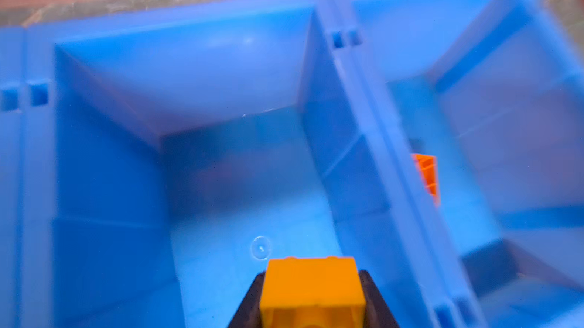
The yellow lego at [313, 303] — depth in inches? 2.9 inches
